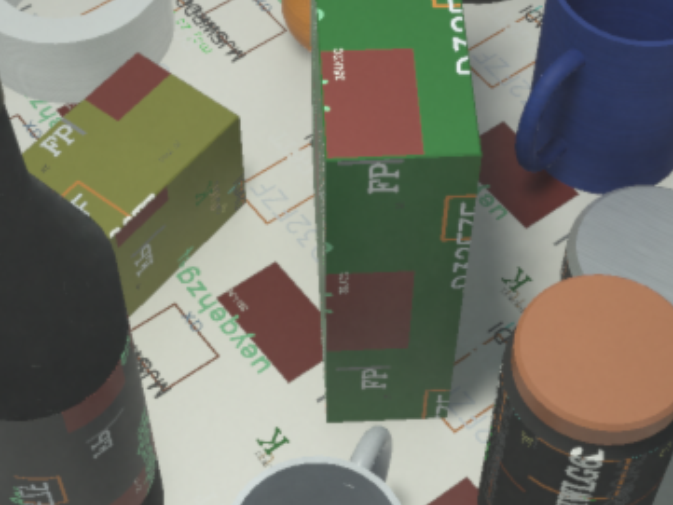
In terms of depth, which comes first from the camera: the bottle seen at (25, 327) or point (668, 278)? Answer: the bottle seen at (25, 327)
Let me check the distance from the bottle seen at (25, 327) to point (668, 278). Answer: ~0.34 m
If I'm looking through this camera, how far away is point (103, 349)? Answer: ~0.56 m
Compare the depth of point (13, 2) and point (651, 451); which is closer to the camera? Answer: point (651, 451)
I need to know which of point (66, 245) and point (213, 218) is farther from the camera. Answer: point (213, 218)
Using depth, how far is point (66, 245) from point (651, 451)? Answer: ~0.23 m
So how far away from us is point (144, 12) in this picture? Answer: ~0.82 m
